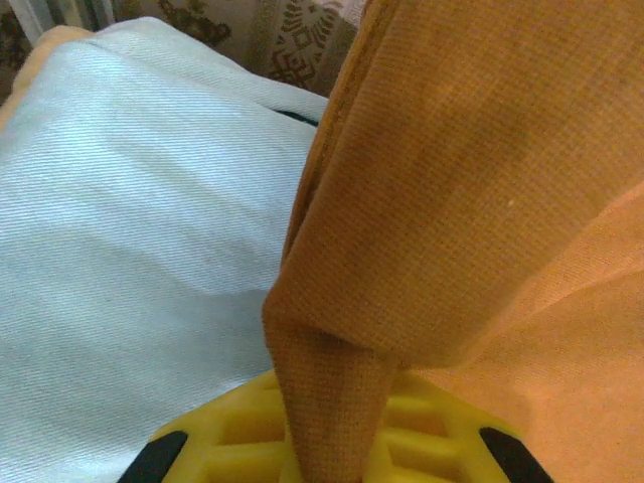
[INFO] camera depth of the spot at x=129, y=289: 167 millimeters.
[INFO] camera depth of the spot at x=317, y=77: 282 millimeters.
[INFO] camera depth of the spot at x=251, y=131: 191 millimeters.
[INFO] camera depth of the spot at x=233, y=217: 187 millimeters.
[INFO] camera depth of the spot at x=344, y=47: 254 millimeters.
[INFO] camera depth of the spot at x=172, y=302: 176 millimeters.
